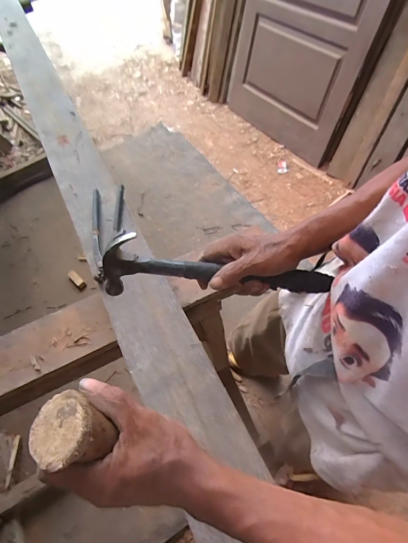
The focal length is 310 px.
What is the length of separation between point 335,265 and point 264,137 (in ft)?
5.342

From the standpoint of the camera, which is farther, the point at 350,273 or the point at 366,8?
the point at 366,8

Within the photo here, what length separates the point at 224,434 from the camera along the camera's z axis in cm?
41.6

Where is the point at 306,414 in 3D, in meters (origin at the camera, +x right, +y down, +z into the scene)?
(0.168, 0.233, 0.509)

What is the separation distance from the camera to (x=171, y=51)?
227.6 centimetres

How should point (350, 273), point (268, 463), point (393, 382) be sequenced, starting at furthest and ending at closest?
point (268, 463)
point (350, 273)
point (393, 382)

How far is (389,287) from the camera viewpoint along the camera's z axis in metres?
0.267

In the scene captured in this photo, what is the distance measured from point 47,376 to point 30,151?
6.576ft

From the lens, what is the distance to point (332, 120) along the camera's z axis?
1488mm

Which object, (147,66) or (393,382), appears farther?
(147,66)

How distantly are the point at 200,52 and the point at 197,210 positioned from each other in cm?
103.2

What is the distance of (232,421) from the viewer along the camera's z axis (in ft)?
1.372

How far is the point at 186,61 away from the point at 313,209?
1360 millimetres

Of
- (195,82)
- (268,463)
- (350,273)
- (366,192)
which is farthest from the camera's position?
(195,82)

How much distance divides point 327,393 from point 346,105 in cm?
144.7

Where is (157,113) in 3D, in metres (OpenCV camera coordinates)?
(-0.321, -1.096, 2.165)

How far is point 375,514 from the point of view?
0.270 m

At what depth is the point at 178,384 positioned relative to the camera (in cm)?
45.2

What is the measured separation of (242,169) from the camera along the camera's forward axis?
71.53 inches

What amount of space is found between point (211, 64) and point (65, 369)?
1973 millimetres

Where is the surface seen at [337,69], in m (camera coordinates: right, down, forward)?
(0.578, -0.873, 1.347)

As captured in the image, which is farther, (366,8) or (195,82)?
(195,82)

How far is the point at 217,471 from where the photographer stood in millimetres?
266
